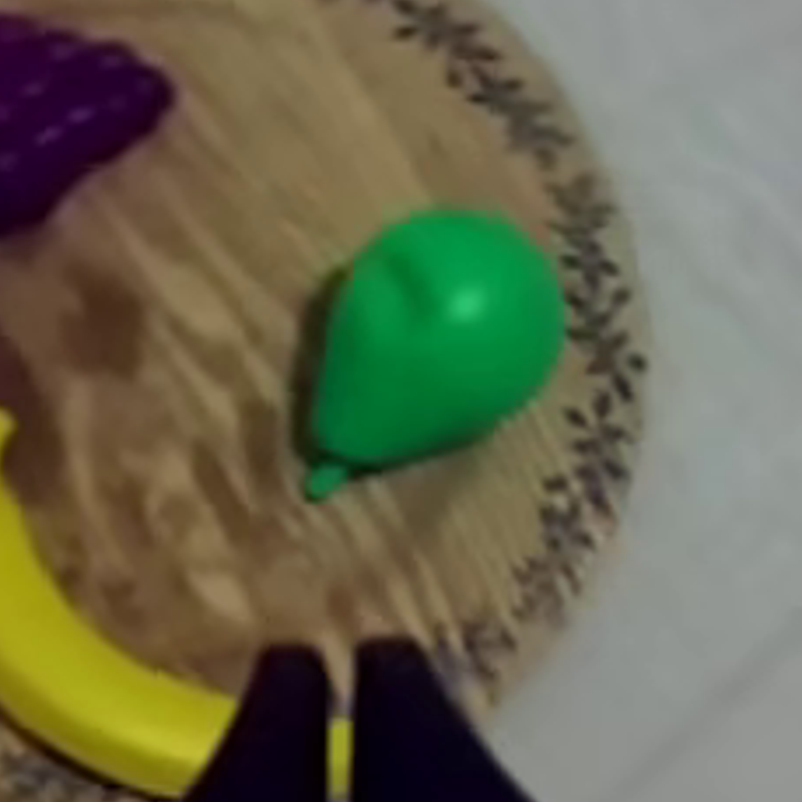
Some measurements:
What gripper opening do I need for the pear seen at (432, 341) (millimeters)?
around 78 mm
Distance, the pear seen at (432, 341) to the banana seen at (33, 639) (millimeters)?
around 139 mm
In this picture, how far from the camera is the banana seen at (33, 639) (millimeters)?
around 359 mm
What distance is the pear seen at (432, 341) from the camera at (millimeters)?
around 385 mm
